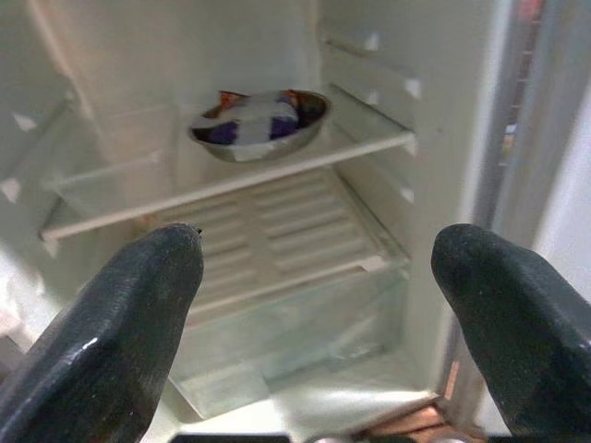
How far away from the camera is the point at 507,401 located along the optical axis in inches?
2.92

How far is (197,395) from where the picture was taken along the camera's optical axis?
0.56m

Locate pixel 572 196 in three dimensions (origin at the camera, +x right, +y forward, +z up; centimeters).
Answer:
(21.1, 28.5, 2.0)

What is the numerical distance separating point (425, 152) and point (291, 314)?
0.902 feet

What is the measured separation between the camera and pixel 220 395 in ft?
1.91

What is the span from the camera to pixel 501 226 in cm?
34.1

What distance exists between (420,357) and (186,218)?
0.43 meters

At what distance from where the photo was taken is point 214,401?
0.59 metres

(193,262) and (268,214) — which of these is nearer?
(193,262)

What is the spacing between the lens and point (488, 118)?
30.7cm

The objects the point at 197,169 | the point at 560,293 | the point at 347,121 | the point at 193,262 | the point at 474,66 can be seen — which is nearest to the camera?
the point at 560,293

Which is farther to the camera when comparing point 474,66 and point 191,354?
point 191,354

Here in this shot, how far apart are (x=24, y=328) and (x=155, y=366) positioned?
0.971ft

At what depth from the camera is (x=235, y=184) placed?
37.7cm

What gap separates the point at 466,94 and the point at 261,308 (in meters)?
0.34

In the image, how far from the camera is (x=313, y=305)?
0.52 meters

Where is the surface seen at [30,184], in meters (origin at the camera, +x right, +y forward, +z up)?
(-0.251, 0.345, 0.035)

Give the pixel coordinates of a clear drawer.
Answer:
[295,336]
